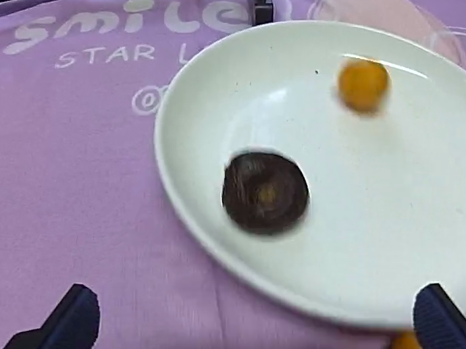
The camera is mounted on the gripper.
distance the dark brown passion fruit @ 267,194 and the white plate @ 431,188
1) 183 mm
2) 116 mm
3) 73 mm
2)

Let's figure out how wide the dark brown passion fruit @ 267,194 is.
1) 82 mm
2) 46 mm
3) 25 mm
2)

Work out how far the white plate @ 431,188 is from the camera's viewpoint.
1) 134 mm
2) 254 mm
2)

Please tell me the depth of the dark brown passion fruit @ 267,194 as seen from the camera.
1) 216 mm
2) 117 mm
3) 63 mm
1)

